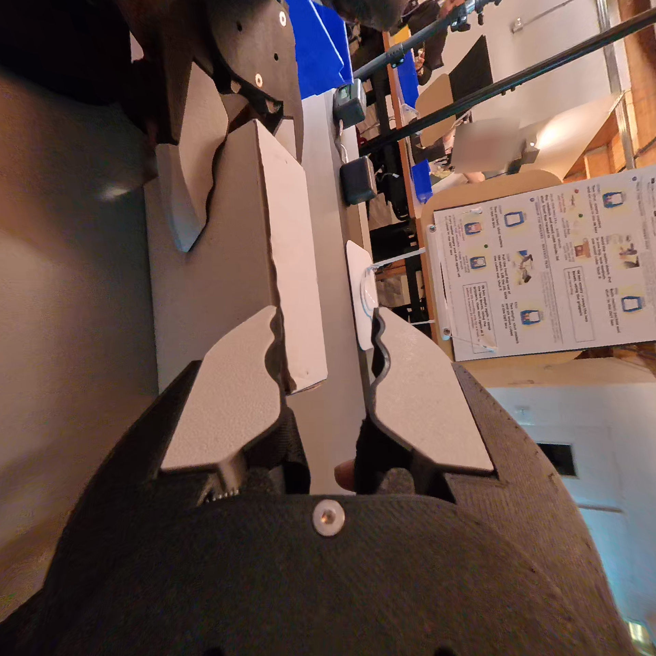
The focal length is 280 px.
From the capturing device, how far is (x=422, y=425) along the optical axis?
0.072m

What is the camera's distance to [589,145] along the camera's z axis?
14.708ft

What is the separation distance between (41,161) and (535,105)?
17.943ft

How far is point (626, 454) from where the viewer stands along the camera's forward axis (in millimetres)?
3521

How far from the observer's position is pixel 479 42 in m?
1.447

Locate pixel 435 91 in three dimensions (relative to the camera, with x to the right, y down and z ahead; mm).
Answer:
(664, -1463, 1699)

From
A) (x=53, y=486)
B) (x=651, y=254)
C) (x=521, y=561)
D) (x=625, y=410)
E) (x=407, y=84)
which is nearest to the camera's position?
(x=521, y=561)

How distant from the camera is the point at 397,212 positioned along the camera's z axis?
2044mm

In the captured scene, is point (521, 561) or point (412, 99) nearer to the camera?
point (521, 561)

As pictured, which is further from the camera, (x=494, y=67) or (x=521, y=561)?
(x=494, y=67)

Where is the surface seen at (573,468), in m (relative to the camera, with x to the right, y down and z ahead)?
(3.366, 1.925, 3.769)

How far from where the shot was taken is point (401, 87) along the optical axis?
189.5cm

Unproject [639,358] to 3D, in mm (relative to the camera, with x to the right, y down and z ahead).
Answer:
(5023, 494, 4444)

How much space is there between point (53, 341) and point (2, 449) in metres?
0.052

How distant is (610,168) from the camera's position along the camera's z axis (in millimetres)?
4350

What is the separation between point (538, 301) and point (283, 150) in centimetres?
50.5

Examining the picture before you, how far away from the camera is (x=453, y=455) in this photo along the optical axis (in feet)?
0.212

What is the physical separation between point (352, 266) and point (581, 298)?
39.7cm

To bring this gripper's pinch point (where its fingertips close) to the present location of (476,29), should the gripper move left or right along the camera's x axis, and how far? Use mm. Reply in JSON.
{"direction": "right", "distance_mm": 2042}

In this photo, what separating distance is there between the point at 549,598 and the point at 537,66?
1809 millimetres

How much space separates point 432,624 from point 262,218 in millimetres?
158

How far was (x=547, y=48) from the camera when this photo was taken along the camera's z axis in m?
3.643

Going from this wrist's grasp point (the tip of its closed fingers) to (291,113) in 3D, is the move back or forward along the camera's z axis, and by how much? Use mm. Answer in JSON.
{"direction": "forward", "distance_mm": 55}

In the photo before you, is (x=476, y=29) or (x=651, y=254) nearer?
(x=651, y=254)

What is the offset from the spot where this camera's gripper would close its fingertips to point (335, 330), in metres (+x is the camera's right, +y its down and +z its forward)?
(0.012, 0.013, 0.313)

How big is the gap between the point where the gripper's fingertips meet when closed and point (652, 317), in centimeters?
61.2

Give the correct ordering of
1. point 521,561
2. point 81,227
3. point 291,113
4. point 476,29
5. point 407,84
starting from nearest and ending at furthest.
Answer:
point 521,561 < point 81,227 < point 291,113 < point 407,84 < point 476,29
